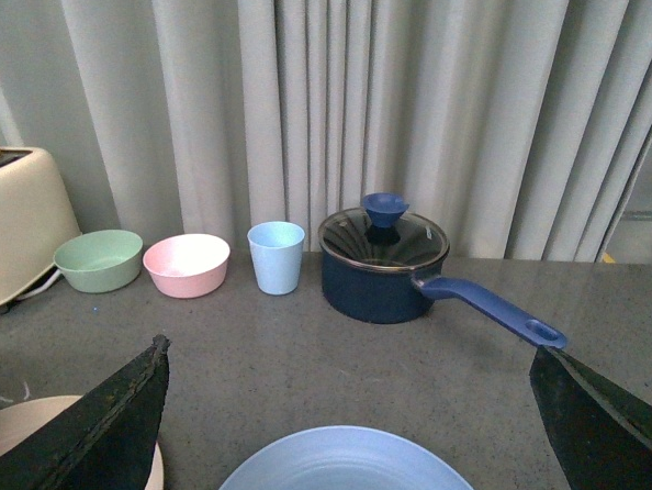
**Question:** Give me the range from the camera to the large round matte pink plate near <1, 430>. In cm, please.
**Answer:** ~38.2 centimetres.

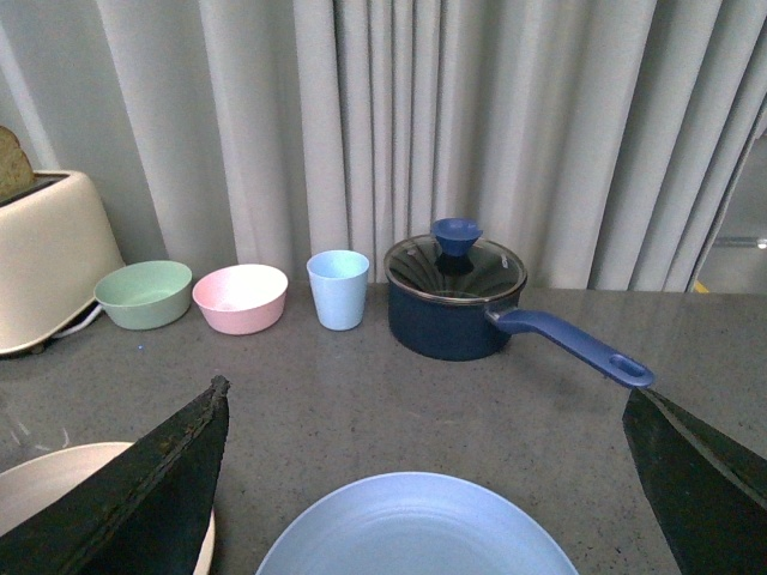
**Question:** Give me the range from the camera to the large round matte pink plate near <30, 485>. In cm, please.
**Answer:** ~37.4 centimetres.

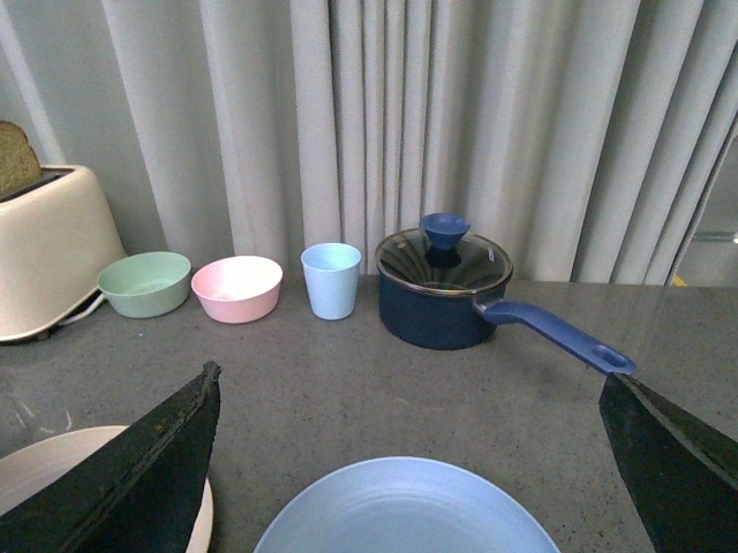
**Question:** Give me the range from the camera to the large round matte pink plate near <29, 469>. In cm, please.
**Answer:** ~37.3 centimetres.

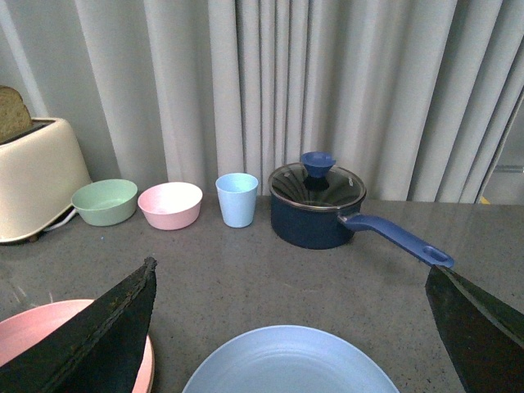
**Question:** Give me the range from the camera to the thin pink plate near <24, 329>. In cm, please.
**Answer:** ~37.6 centimetres.

